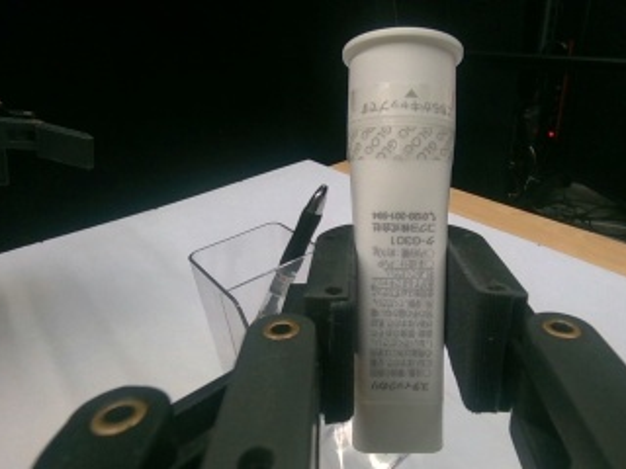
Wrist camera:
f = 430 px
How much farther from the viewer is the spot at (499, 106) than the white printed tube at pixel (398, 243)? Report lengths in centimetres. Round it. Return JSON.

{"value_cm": 157}

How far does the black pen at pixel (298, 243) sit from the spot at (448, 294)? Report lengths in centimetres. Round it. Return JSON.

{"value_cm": 17}

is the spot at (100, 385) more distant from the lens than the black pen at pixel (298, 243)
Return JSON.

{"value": true}

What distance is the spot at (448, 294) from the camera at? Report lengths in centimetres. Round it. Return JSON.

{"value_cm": 8}

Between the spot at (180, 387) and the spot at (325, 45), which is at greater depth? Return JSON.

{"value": "spot at (325, 45)"}

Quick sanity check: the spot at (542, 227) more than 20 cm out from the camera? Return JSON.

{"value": true}

